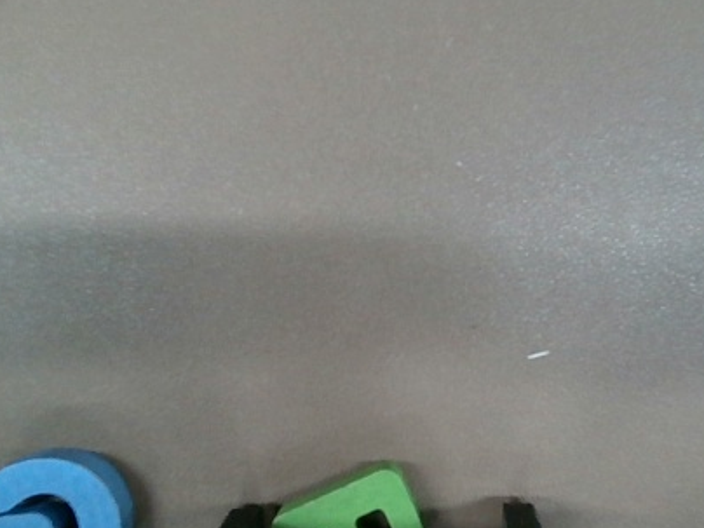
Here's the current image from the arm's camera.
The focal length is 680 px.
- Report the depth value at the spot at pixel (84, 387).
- 157 millimetres
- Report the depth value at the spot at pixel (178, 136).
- 155 millimetres
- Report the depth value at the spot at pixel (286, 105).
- 153 millimetres
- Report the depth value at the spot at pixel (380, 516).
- 151 millimetres
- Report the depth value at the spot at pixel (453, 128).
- 150 millimetres
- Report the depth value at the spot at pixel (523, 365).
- 149 millimetres
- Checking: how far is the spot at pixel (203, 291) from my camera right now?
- 155 millimetres
